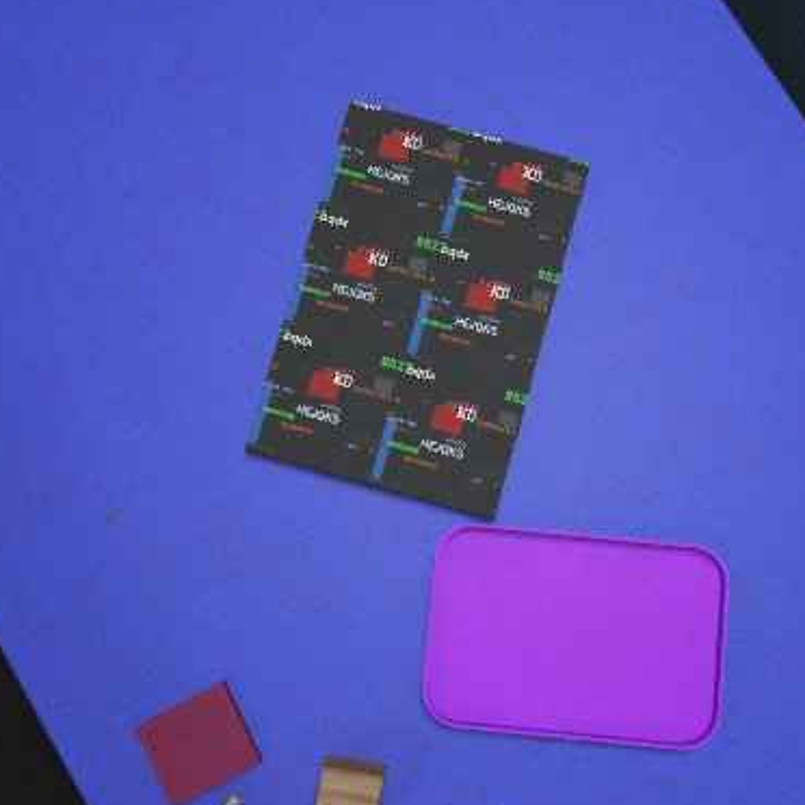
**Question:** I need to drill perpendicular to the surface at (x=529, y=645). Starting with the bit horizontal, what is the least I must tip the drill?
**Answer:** 90 degrees.

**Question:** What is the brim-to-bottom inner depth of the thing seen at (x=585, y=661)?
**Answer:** 1.4 cm.

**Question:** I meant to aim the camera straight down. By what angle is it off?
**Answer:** 7 degrees.

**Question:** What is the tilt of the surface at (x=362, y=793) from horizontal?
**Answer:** 0 degrees.

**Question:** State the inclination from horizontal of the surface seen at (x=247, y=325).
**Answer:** 0 degrees.

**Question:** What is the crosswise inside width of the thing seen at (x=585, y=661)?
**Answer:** 12.1 cm.

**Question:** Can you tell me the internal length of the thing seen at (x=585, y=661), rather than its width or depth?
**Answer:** 18.0 cm.

